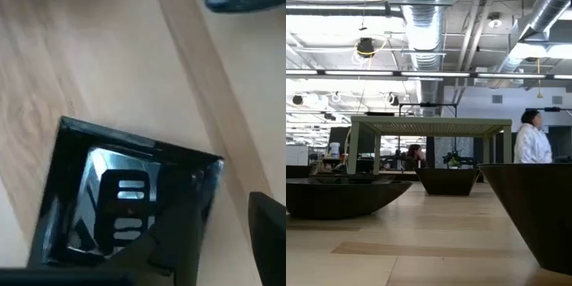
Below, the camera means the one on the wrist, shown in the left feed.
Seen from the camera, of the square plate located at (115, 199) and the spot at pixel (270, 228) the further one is the square plate located at (115, 199).
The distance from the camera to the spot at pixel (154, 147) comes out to 12.6 cm.
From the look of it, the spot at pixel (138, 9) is 13.4 cm from the camera.
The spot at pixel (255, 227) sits 9.1 cm from the camera.
